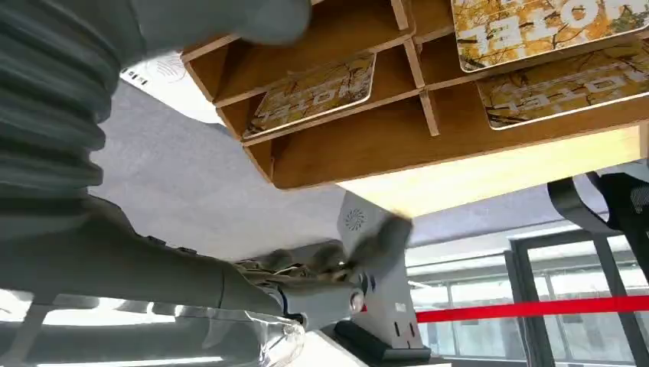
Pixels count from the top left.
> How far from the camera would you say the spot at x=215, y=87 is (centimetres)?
16.7
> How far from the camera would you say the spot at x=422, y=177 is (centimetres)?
47.6
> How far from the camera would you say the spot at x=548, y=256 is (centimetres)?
278.0
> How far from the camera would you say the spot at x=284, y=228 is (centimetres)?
269.6
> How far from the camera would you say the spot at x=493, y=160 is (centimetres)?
43.2
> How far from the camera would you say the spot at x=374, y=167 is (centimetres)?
17.2
